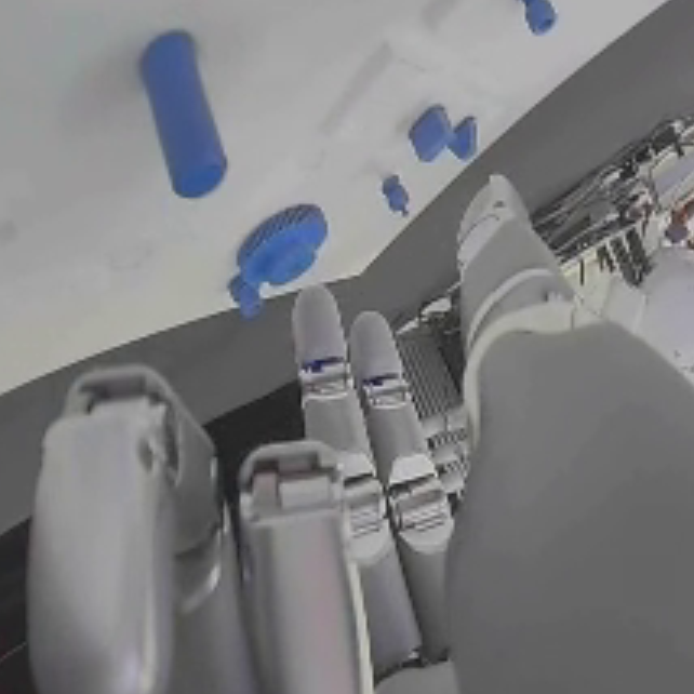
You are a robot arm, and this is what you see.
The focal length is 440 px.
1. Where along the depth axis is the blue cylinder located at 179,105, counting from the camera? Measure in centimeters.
Close to 11.7 centimeters.
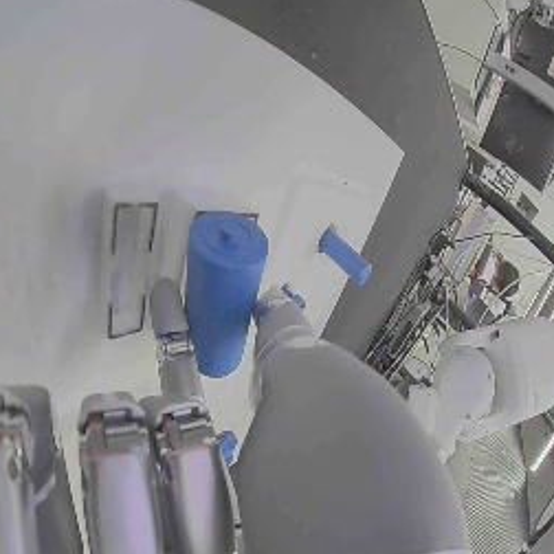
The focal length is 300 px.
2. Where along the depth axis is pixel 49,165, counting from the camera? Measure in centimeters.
Close to 8.6 centimeters.
